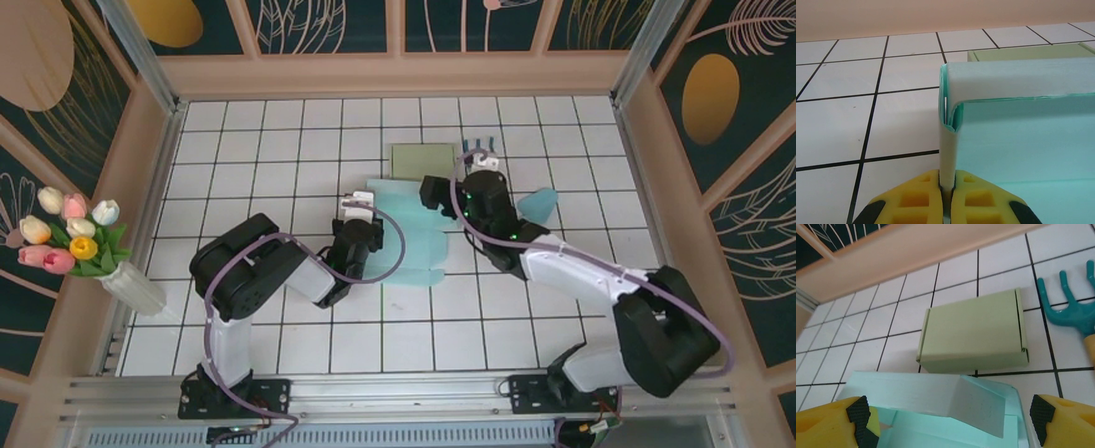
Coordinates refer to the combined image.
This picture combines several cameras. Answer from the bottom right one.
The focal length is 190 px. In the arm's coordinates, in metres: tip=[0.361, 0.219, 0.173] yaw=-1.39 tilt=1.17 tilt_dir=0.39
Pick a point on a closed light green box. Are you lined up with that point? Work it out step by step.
Closed light green box: pixel (973, 336)
Where the gripper would land if it went straight down: (996, 436)
Gap right in the picture ≈ -0.013 m
Gap up in the picture ≈ 0.125 m
Picture right, in the arm's axes = (cos(yaw), sin(yaw)) = (cos(-1.39), sin(-1.39)) = (0.180, -0.984)
Picture up, in the arm's axes = (-sin(yaw), cos(yaw)) = (0.984, 0.180)
Move = gap right × picture right + gap up × picture up = -0.013 × (0.180, -0.984) + 0.125 × (0.984, 0.180) = (0.121, 0.035) m
Goal = tip + move = (0.361, 0.219) + (0.121, 0.035) = (0.482, 0.254) m
Distance to move = √(0.121² + 0.035²) = 0.126 m
Lined up (within 0.02 m)? 0.126 ≥ 0.02, so no
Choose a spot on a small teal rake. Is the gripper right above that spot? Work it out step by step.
Small teal rake: pixel (1071, 301)
Where the gripper would land if it went straight down: (996, 436)
Gap right in the picture ≈ 0.121 m
Gap up in the picture ≈ 0.163 m
Picture right, in the arm's axes = (cos(yaw), sin(yaw)) = (cos(-1.39), sin(-1.39)) = (0.180, -0.984)
Picture up, in the arm's axes = (-sin(yaw), cos(yaw)) = (0.984, 0.180)
Move = gap right × picture right + gap up × picture up = 0.121 × (0.180, -0.984) + 0.163 × (0.984, 0.180) = (0.182, -0.090) m
Goal = tip + move = (0.361, 0.219) + (0.182, -0.090) = (0.543, 0.129) m
Distance to move = √(0.182² + (-0.090)²) = 0.203 m
Lined up (within 0.02 m)? 0.203 ≥ 0.02, so no
